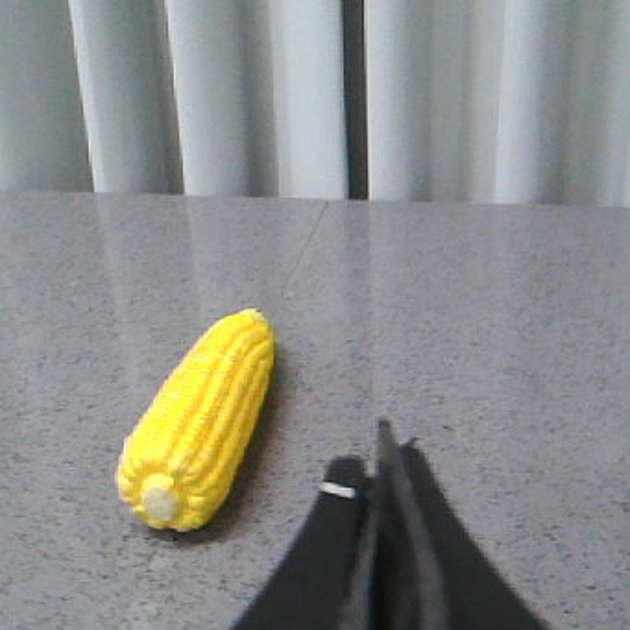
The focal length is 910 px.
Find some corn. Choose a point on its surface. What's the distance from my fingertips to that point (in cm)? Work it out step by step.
Where the fingertips would meet: pixel (386, 523), depth ≈ 11.7 cm
Corn: pixel (181, 453), depth ≈ 38.7 cm
Forward = object depth − fingertip depth = 38.7 − 11.7 = 27.0 cm
Right of the fingertips ≈ -8.0 cm
Down from the fingertips ≈ 4.4 cm
Straight-line distance = √(forward² + right² + down²) = √(27.0² + (-8.0)² + 4.4²) = 28.5 cm
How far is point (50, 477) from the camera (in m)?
0.45
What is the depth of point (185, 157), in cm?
83.8
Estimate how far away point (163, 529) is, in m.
0.41
